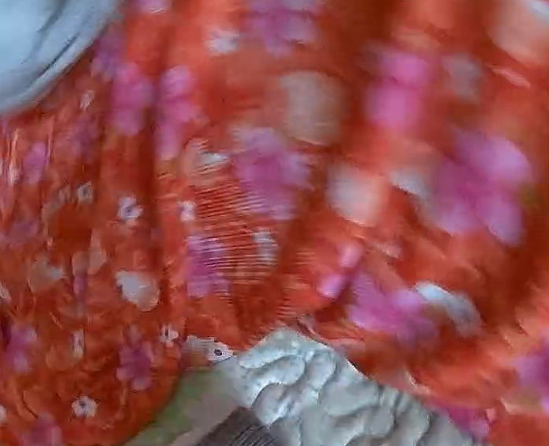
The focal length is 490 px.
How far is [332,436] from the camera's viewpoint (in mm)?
206

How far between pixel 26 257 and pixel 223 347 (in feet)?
0.463

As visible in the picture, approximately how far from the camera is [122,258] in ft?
0.732

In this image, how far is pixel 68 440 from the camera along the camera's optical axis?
21.8 cm

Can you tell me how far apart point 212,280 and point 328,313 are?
0.054 metres

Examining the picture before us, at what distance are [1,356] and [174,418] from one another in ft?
0.400

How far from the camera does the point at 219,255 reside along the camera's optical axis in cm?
20.8

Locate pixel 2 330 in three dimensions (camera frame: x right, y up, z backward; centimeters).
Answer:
(-17.3, -5.7, -26.8)

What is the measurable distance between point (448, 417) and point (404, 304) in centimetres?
6.8

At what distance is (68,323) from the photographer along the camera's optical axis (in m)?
0.241

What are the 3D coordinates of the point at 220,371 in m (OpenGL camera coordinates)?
(-0.029, -0.075, -0.242)

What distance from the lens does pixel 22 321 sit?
0.255 metres

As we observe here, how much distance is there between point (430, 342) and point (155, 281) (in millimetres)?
126

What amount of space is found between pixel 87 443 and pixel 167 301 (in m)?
0.086

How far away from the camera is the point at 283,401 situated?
0.225 m

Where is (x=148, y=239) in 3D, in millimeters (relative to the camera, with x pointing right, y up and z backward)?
(-57, -6, -218)

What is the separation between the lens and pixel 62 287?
24.6 cm

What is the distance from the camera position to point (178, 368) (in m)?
0.234
